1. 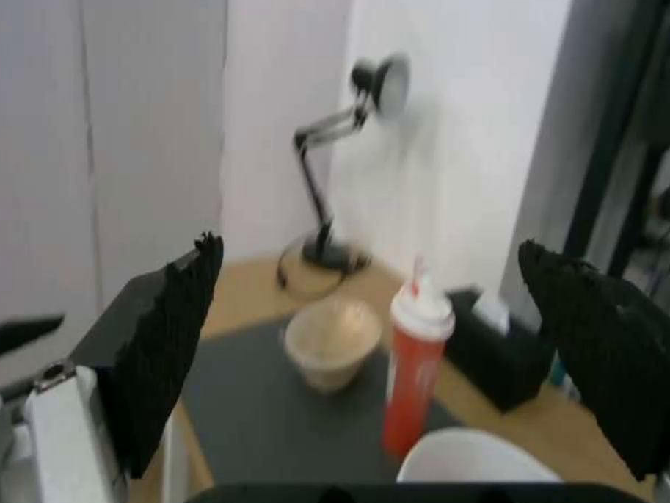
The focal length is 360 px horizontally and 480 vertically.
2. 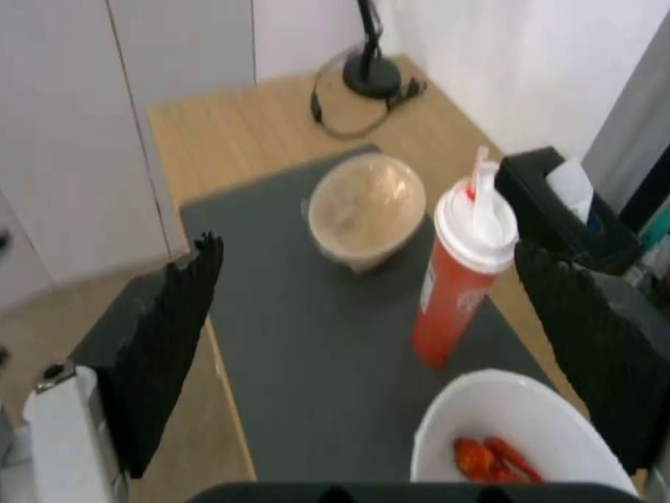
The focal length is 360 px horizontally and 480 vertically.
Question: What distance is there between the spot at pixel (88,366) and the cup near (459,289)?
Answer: Looks like 364 mm.

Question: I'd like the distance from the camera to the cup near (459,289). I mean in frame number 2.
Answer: About 384 mm from the camera.

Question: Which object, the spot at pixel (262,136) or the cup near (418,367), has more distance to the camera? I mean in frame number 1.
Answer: The spot at pixel (262,136) is further.

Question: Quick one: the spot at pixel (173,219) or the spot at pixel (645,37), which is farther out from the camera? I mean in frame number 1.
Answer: The spot at pixel (173,219) is farther.

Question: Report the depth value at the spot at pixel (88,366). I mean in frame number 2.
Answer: Close to 69 mm.

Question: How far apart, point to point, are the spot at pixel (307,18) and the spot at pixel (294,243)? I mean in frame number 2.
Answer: About 807 mm apart.

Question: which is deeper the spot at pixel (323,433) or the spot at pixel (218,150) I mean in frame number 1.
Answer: the spot at pixel (218,150)

